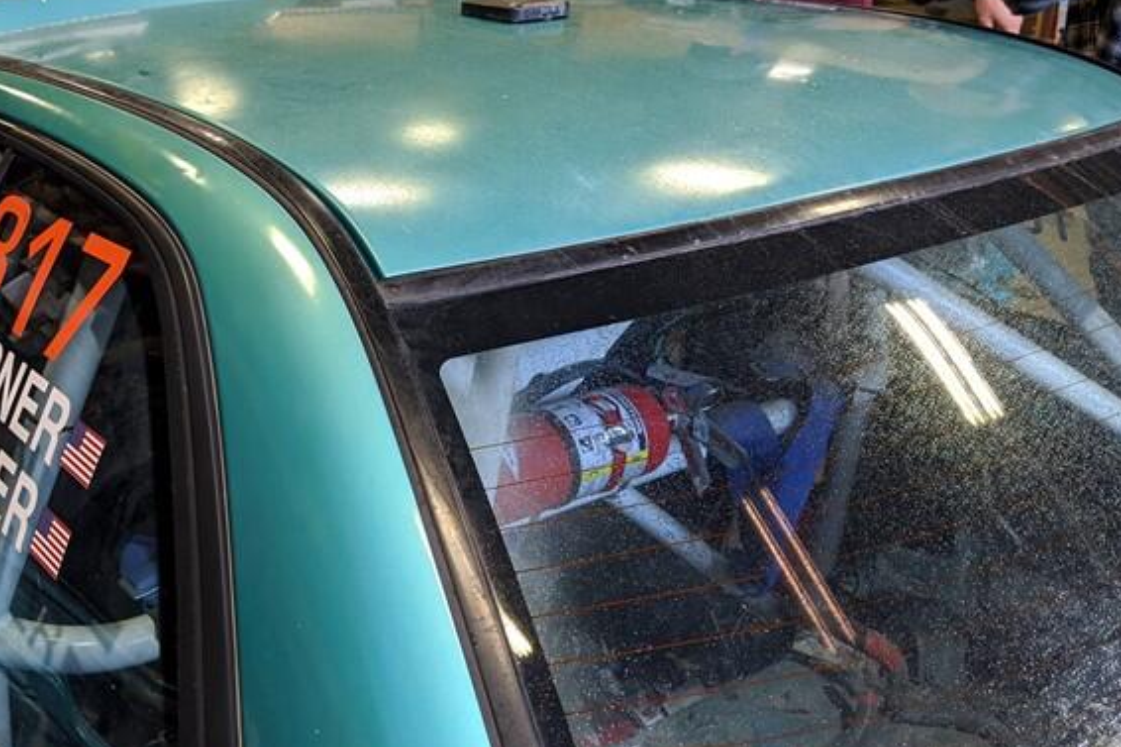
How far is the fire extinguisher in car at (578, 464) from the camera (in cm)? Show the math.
Edges: (497, 478), (678, 415)
Physical span ≈ 14.6 cm
Apparent span = √((678 - 497)² + (478 - 415)²) = 192 px
Focal length ≈ 1240 px
Depth = focal length × physical span / apparent span = 1240 × 14.6 / 192 = 94.3 cm
